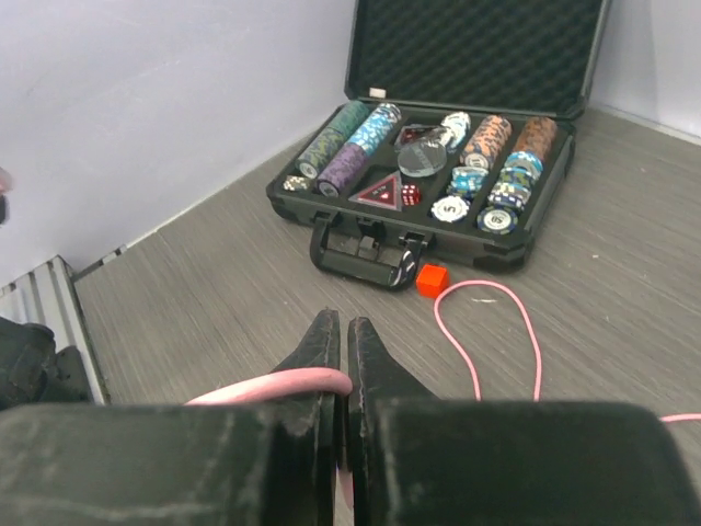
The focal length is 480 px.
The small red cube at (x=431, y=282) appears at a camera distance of 0.484 metres.
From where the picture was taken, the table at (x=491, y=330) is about 0.456 metres away.
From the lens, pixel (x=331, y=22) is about 0.771 metres away.
